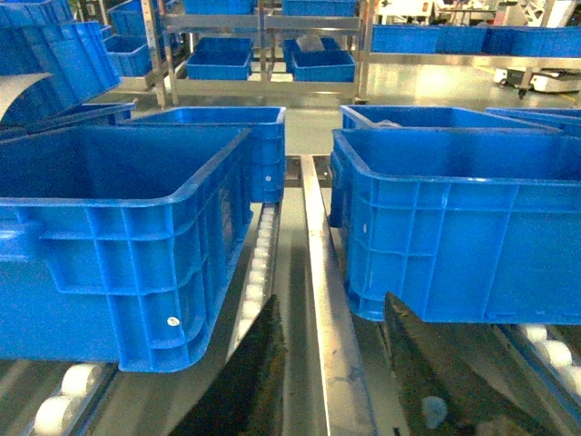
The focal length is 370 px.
### What's the camera depth reading for point (558, 361), in millimetres?
Its depth is about 360mm.

### Is it more than 1600mm from the camera to point (475, 165)?
Nope.

### How far away does point (113, 307) sit from the point where this was shot, in millimetres?
Somewhere near 294mm.

